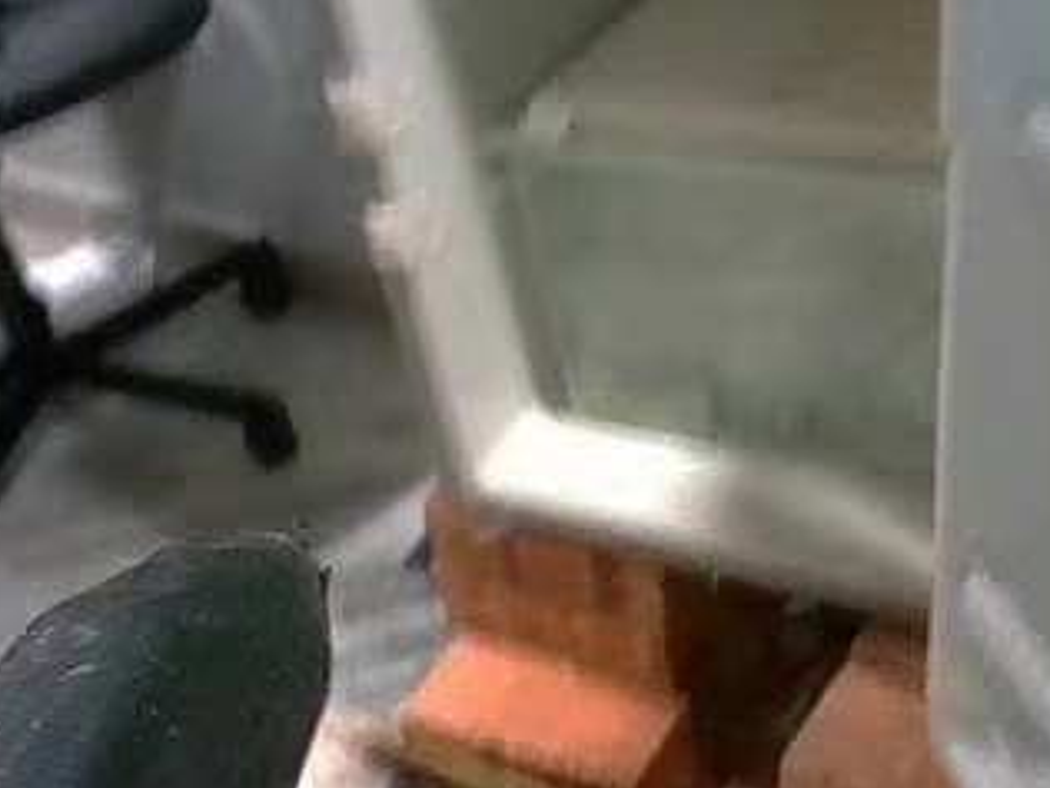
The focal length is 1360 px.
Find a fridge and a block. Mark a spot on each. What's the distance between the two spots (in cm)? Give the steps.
Fridge: pixel (965, 177), depth ~ 46.8 cm
Block: pixel (609, 743), depth ~ 96.2 cm
Gap in the image plane ~ 30.9 cm
Depth gap = 96.2 - 46.8 = 49.4 cm
Distance = sqrt(gap in the image plane**2 + depth gap**2) = sqrt(30.9**2 + 49.4**2) = 58.3 cm
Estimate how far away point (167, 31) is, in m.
1.116
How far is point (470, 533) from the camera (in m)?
0.984
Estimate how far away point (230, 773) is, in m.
0.081
